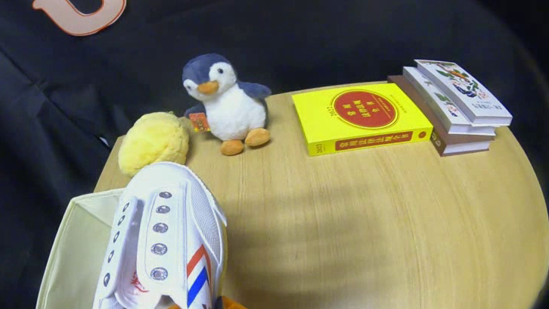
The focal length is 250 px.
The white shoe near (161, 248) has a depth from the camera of 12 centimetres.
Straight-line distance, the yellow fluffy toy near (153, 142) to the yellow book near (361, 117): 40 centimetres.
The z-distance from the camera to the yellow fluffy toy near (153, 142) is 43 centimetres.
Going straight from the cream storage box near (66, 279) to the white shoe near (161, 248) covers 27 centimetres.
